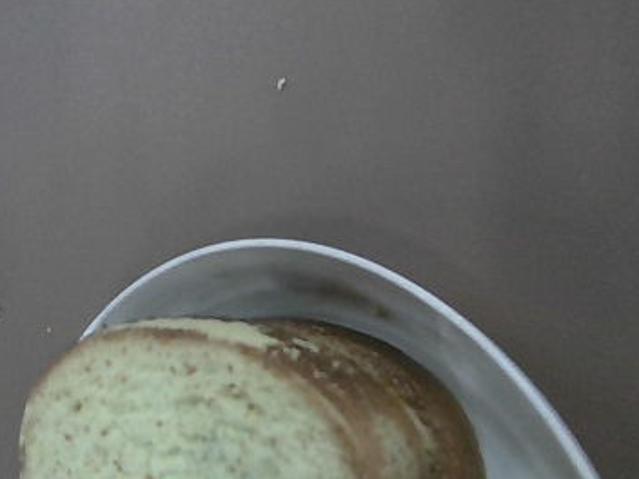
Estimate, in the real 3D scene, the distance from the spot at pixel (442,327) to the spot at pixel (171,407).
6.3 cm
What depth would a depth sensor at the camera report for the spot at pixel (520,276)?
20.6 cm
what depth is the spot at pixel (171,407) at
18.4 cm
